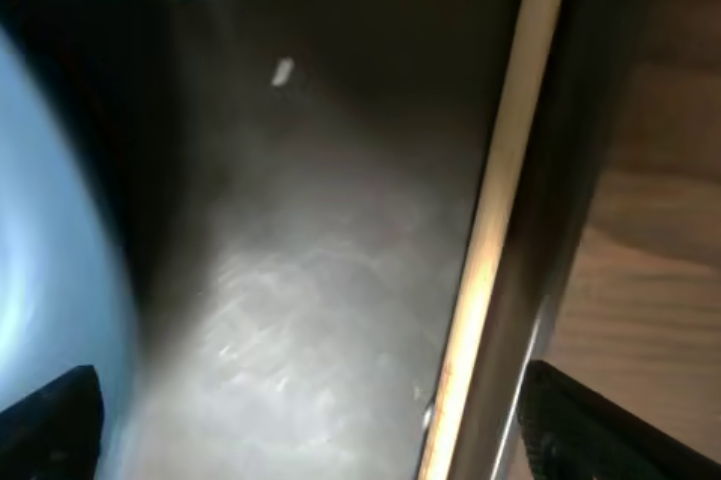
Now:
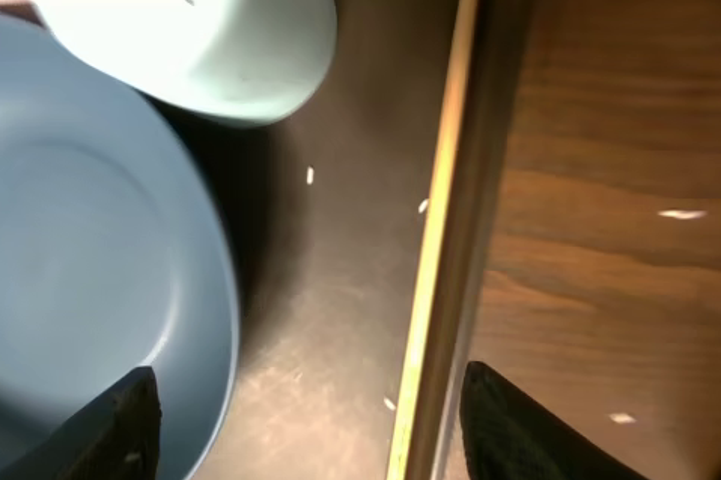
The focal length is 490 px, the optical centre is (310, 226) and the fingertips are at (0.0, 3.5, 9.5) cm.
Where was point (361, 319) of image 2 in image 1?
[373, 300]
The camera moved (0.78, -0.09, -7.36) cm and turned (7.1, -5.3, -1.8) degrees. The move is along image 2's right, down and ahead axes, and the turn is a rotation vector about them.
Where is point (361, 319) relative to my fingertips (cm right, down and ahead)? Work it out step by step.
In image 1: (373, 300)
Lens distortion: small
Without the rotation = (373, 300) rotated by (-7.1, 5.3, 1.8) degrees = (419, 368)
Parallax in x = 419 - 361 = 58 px
Pixels from centre = 419 - 310 = 109 px
Depth = (focal length × move right - pixels from centre × move ahead) / parallax = (490 × 0.78 - 109 × (-7.36)) / 58 = (382.2 - (-802.24)) / 58 = 1184.44 / 58 = 20.4 cm
Right of the camera = (x - centre x) × depth / focal length = (361 - 310) × 20.4 / 490 = 2.1 cm
Down from the camera = (y - centre y) × depth / focal length = (319 - 226) × 20.4 / 490 = 3.9 cm
Offset = (right, down, depth) - fingertips = (2.1, 3.9, 20.4) - (0.0, 3.5, 9.5) = (2.1, 0.4, 10.9) cm
Is that point where the fingertips would close? no
